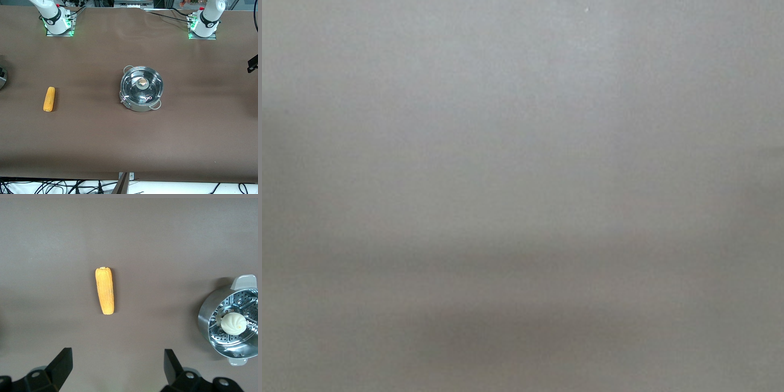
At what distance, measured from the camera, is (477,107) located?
575 mm

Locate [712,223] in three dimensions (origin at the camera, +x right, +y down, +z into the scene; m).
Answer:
(0.187, 0.028, 0.588)

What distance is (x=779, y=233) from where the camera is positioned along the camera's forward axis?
1.934 ft

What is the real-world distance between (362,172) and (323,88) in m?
0.091

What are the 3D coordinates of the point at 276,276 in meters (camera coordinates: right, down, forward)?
(-0.253, 0.082, 0.595)

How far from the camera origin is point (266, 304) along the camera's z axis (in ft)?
1.964

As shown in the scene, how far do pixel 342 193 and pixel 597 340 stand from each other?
11.70 inches

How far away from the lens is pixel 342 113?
57.6 centimetres

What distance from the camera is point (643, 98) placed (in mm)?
574

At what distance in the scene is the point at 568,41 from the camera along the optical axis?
1.861 feet

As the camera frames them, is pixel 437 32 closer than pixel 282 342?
Yes

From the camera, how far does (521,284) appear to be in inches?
23.41

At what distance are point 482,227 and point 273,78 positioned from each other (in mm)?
254

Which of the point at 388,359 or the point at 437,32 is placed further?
the point at 388,359

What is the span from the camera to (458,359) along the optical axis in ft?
1.980

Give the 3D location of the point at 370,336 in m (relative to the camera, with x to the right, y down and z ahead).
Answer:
(-0.157, 0.144, 0.601)

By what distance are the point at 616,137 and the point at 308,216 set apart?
31.8cm

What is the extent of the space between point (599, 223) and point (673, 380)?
0.179 meters

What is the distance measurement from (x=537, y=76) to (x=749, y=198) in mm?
241

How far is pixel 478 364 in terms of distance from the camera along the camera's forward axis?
604 millimetres
